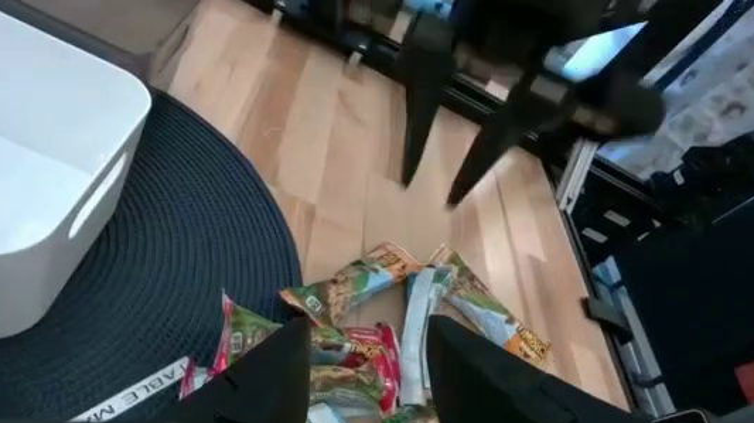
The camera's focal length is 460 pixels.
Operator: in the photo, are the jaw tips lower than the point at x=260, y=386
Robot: no
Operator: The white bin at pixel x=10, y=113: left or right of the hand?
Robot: left
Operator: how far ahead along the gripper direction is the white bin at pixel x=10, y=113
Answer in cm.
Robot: 18.2 cm
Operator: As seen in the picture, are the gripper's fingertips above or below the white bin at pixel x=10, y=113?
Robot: below
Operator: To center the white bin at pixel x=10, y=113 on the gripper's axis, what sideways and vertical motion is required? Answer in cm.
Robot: left: 19.8 cm, up: 4.5 cm
